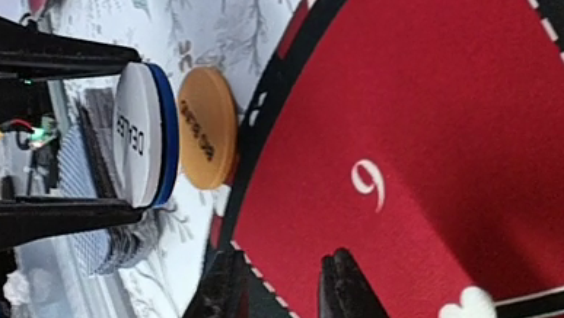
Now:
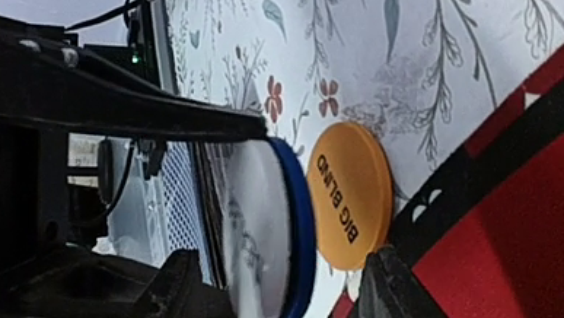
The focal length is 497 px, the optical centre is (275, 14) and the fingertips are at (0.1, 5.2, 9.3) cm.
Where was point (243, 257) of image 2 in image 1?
[131, 149]
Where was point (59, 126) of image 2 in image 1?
out of view
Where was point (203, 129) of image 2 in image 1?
[97, 54]
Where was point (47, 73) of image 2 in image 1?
out of view
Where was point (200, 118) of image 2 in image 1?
[95, 49]
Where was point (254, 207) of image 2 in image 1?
[136, 109]
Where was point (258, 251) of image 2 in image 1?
[141, 133]
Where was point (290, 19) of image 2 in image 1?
[153, 2]
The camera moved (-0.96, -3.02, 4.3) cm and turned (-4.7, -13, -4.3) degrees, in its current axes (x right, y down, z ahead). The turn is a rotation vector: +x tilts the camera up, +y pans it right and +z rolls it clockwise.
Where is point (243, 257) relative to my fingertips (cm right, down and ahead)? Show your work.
Same point in image 1: (131, 149)
Lens distortion: too large to triangulate
Depth by eye ≈ 10.3 cm
Right of the camera ≈ -0.7 cm
Down from the camera ≈ 5.5 cm
From the fingertips = (right, down, depth) − fingertips = (-0.7, 5.5, 10.3) − (0.1, 5.2, 9.3) = (-0.8, 0.3, 1.0) cm
Between the fingers? maybe
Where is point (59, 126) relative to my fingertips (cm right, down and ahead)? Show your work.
Same point in image 1: out of view, so can't triangulate
Depth by eye ≈ 10.4 cm
Right of the camera ≈ -4.9 cm
Down from the camera ≈ 2.5 cm
From the fingertips = (right, down, depth) − fingertips = (-4.9, 2.5, 10.4) − (0.1, 5.2, 9.3) = (-5.0, -2.7, 1.1) cm
Between the fingers? no
